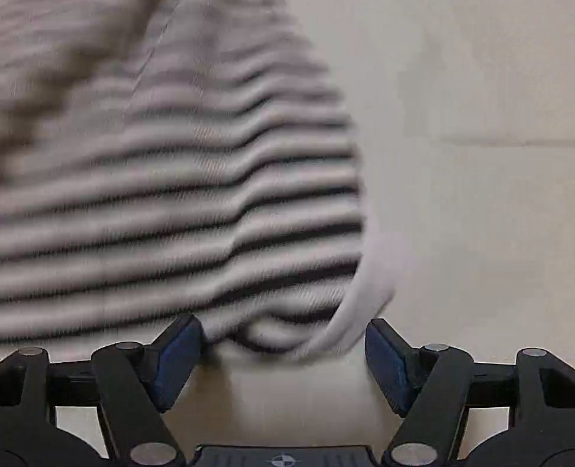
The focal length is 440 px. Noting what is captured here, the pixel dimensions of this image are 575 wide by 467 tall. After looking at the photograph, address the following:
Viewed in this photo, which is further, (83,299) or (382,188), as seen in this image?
(382,188)

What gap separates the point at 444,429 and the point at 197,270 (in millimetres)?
141

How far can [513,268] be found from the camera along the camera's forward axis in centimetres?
21.5

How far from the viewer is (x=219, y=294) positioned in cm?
18.8

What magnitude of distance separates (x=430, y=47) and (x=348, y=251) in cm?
16.2

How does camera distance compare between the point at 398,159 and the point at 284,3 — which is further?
the point at 284,3

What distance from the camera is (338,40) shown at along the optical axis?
0.848 feet

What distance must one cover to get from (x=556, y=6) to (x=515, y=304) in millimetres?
310

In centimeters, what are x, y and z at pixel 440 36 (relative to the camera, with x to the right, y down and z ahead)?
(10.6, -13.6, 27.4)

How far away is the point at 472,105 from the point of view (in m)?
0.25

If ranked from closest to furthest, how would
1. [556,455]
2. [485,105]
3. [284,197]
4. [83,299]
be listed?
1. [556,455]
2. [83,299]
3. [284,197]
4. [485,105]

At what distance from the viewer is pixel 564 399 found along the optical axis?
74 millimetres

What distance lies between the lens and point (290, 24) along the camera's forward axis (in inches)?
10.16

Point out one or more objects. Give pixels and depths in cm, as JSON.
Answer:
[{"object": "white hem", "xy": [365, 292], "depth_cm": 19.9}]

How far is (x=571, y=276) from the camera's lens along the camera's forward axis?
21.8 centimetres

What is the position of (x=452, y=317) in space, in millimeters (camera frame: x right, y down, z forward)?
(79, 41, 201)

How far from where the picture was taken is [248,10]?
0.26 metres
